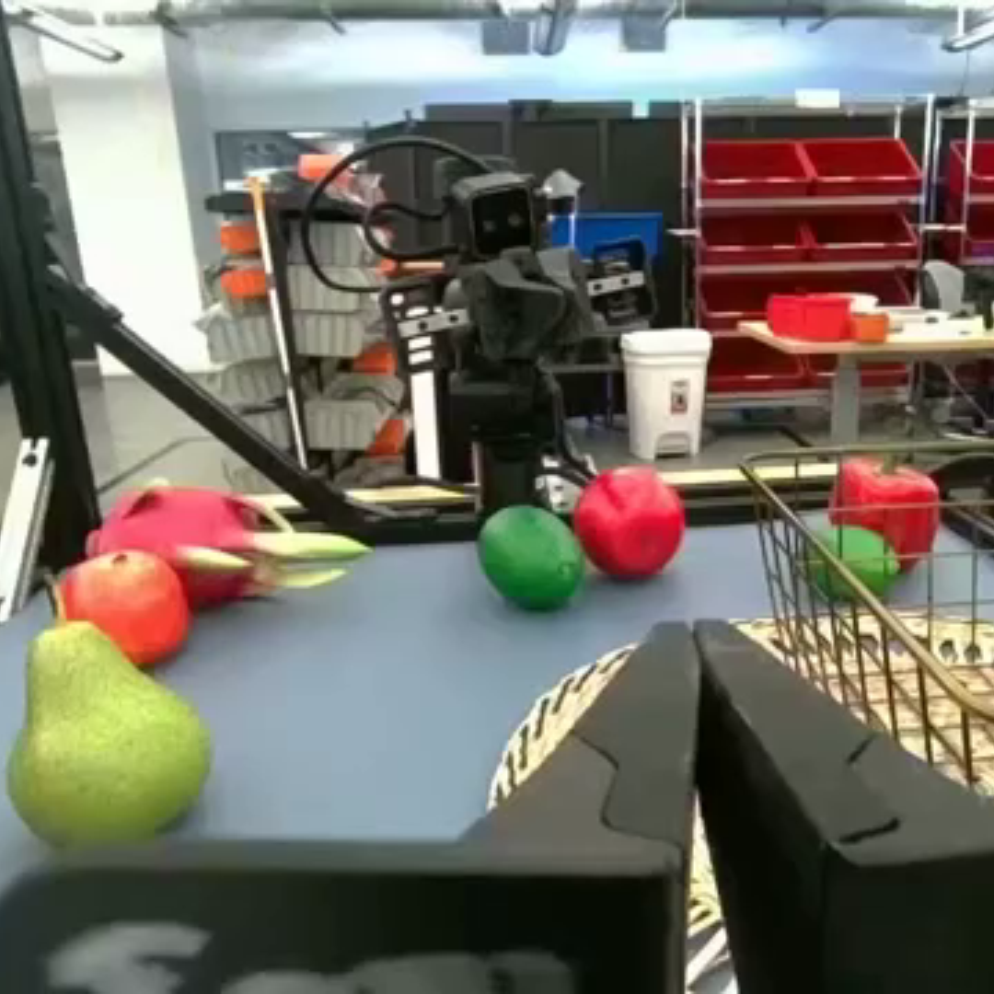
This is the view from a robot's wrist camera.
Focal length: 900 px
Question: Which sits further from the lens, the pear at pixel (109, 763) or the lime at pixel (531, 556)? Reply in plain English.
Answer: It's the lime.

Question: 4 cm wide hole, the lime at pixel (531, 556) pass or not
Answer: Nope.

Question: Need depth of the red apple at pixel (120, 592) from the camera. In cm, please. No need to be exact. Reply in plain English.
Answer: The red apple at pixel (120, 592) sits about 51 cm away.

